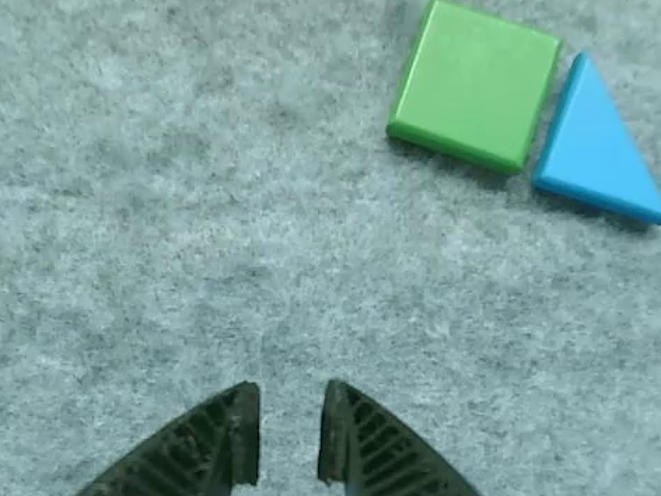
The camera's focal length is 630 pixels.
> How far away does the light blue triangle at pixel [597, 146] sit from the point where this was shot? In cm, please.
16.7 cm, roughly.
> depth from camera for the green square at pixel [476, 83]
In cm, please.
Approximately 16.4 cm.
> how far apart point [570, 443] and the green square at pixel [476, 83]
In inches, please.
It's about 3.7 in.
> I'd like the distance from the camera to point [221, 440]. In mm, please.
Maybe 105 mm.
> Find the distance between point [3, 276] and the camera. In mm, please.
Somewhere near 161 mm.
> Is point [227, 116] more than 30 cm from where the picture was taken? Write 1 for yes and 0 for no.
0
